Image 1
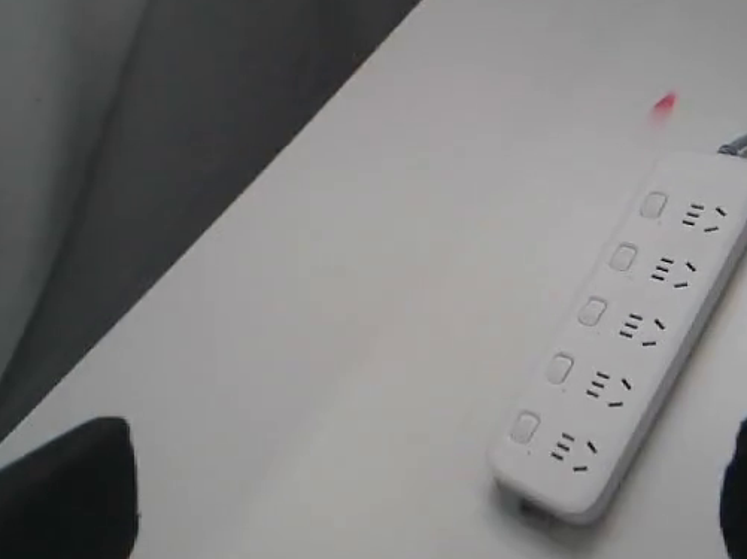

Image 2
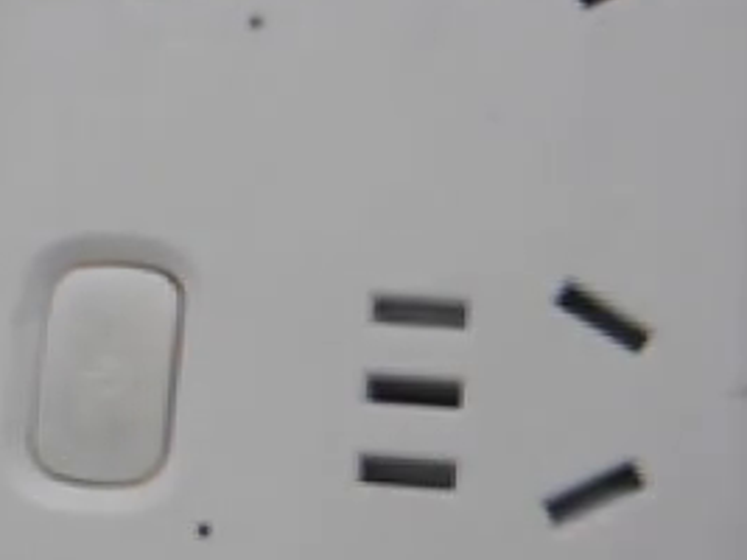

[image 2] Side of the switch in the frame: left.
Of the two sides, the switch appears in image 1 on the right.
